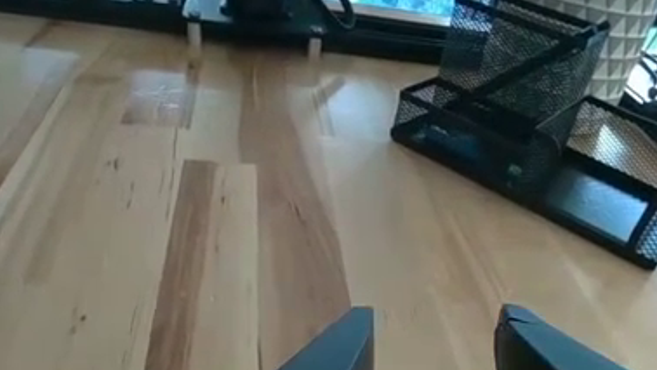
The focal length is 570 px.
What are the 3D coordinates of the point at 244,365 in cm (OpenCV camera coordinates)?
(-3.4, 7.5, 23.3)

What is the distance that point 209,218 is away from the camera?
0.314 meters

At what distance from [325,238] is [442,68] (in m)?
0.193

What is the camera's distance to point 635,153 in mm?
407

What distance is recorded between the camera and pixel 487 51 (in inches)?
16.23

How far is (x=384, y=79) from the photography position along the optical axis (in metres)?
0.525

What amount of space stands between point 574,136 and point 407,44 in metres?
0.202

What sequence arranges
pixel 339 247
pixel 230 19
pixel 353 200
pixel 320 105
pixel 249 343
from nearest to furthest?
pixel 249 343 < pixel 339 247 < pixel 353 200 < pixel 320 105 < pixel 230 19

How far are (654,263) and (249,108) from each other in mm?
296

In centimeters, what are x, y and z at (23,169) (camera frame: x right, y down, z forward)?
(-16.5, -0.7, 32.9)

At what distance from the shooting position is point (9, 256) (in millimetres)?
271

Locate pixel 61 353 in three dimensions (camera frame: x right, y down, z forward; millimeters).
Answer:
(-104, 66, 228)

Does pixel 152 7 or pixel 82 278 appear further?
pixel 152 7

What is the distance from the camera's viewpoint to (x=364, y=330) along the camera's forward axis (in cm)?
9.1

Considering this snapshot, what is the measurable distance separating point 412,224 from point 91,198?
0.177 meters

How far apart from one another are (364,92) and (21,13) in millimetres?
298

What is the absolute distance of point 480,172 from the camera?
382mm

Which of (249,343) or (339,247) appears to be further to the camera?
(339,247)

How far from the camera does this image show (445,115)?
15.77 inches

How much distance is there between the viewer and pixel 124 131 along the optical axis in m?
0.379

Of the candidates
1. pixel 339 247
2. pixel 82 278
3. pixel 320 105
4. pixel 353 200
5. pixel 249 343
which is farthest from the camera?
pixel 320 105

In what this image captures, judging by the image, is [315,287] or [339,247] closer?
[315,287]

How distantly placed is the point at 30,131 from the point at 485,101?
0.301m
